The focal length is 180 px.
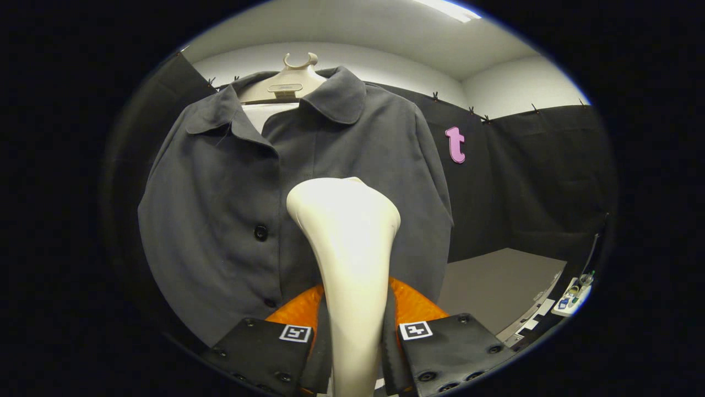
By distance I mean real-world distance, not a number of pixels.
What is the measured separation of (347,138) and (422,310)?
20.9cm

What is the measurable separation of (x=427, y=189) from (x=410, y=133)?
0.315 ft

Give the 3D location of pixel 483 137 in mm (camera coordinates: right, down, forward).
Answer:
(1040, -644, 1112)

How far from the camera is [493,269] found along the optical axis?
14.89 inches

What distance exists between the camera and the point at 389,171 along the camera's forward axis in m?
0.217

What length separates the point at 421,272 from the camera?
203 millimetres

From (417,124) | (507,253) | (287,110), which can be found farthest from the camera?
(507,253)

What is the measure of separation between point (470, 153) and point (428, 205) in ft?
3.897

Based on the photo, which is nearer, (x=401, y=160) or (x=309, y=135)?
(x=309, y=135)

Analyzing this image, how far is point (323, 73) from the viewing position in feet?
0.764

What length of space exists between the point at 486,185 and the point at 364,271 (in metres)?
1.399

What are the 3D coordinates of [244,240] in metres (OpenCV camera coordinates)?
(-0.121, 0.043, 0.163)

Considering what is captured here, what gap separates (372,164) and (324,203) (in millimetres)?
112

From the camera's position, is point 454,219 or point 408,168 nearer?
point 408,168

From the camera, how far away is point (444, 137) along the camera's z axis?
1006 millimetres

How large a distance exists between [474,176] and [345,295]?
1313 millimetres

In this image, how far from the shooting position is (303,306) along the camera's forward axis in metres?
0.092

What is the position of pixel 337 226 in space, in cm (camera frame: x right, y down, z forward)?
(-1.3, 1.5, 11.7)

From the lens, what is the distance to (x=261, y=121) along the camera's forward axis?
0.179m

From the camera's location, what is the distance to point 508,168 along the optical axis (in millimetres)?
1008

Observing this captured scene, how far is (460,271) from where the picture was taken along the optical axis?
403mm

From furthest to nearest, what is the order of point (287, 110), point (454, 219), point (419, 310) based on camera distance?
1. point (454, 219)
2. point (287, 110)
3. point (419, 310)
